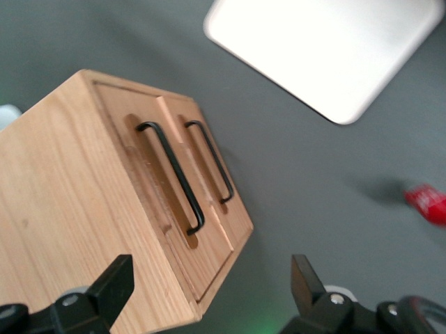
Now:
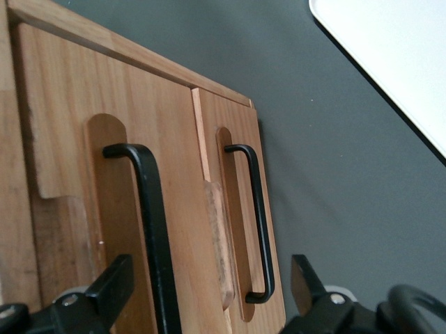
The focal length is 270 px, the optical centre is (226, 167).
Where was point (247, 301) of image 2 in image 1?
[221, 203]
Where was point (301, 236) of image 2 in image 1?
[245, 170]
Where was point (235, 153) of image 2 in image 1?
[190, 127]
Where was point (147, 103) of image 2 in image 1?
[142, 107]
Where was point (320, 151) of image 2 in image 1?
[240, 116]
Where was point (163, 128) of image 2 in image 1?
[152, 118]
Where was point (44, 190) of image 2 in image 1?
[124, 143]
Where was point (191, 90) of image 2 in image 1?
[156, 98]
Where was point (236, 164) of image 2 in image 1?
[193, 133]
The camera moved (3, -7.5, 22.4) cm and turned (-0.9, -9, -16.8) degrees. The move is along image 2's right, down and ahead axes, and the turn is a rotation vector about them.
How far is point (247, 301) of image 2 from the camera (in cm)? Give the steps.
Same point in image 1: (221, 203)
Lens distortion: small
Without the rotation = (221, 203) rotated by (0.9, 9, 16.8) degrees = (253, 202)
Disparity in y = 202 - 301 = -99 px
Pixels from centre = 202 - 167 = 35 px
Depth = (focal length * move down - pixels from centre * move ahead) / disparity = (270 * (-7.5) - 35 * 22.4) / (-99) = (-2025 - 784) / (-99) = -2809 / (-99) = 28.4 cm
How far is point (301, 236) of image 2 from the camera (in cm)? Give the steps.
Same point in image 1: (245, 170)
Lens distortion: small
Without the rotation = (245, 170) rotated by (0.9, 9, 16.8) degrees = (287, 178)
Disparity in y = 178 - 236 = -58 px
Pixels from centre = 178 - 167 = 11 px
Depth = (focal length * move down - pixels from centre * move ahead) / disparity = (270 * (-7.5) - 11 * 22.4) / (-58) = (-2025 - 246.4) / (-58) = -2271.4 / (-58) = 39.2 cm
